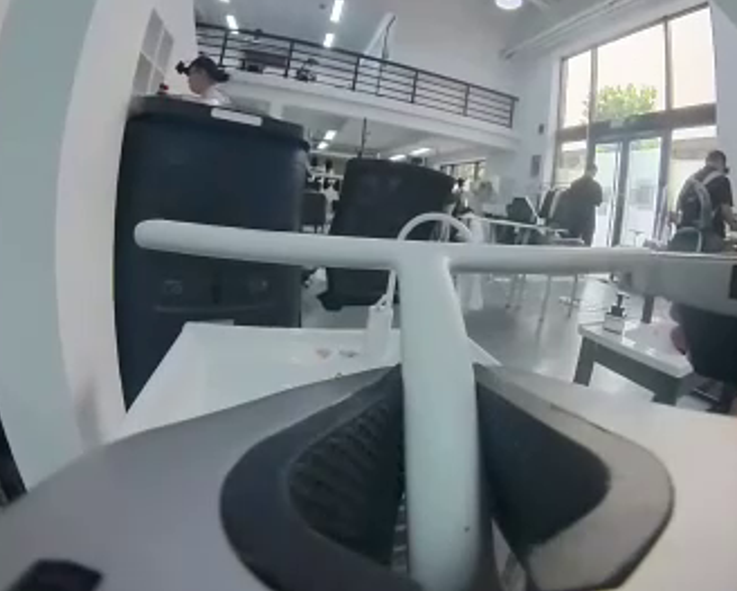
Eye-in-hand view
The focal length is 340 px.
Measured from the camera, the surface at (641, 178) is 3.9 m away.
Along the camera's viewing axis, the surface at (250, 52) is 4.8 m out.
The distance from the camera to the squeegee at (430, 340) is 0.1 m.
The additional distance from the camera to the surface at (410, 57), beyond the surface at (688, 37), is 2.7 m.
Comparing the surface at (490, 138) and the surface at (565, 23), the smaller distance from the camera belongs to the surface at (565, 23).
Going straight from the squeegee at (430, 340) to the surface at (273, 277) covers 1.0 m.
A straight line from the surface at (490, 138) to the surface at (688, 37) would be 4.0 m long.
